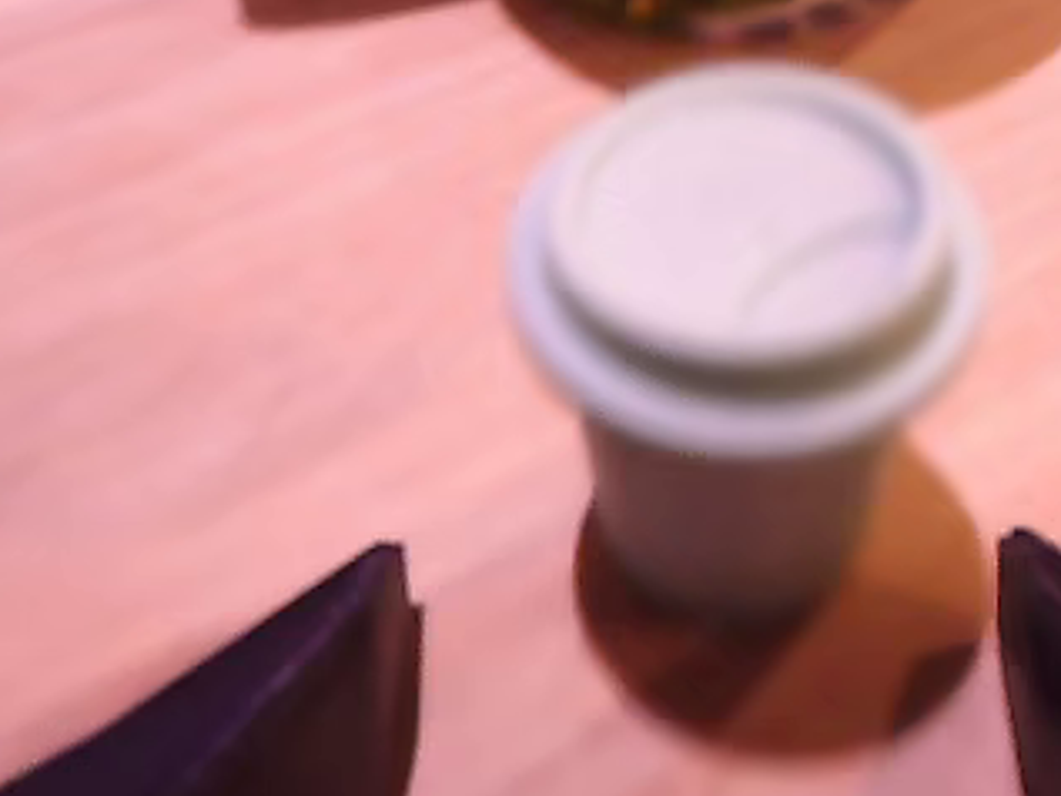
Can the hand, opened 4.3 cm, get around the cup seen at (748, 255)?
yes
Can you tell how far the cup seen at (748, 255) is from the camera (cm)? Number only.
10.8
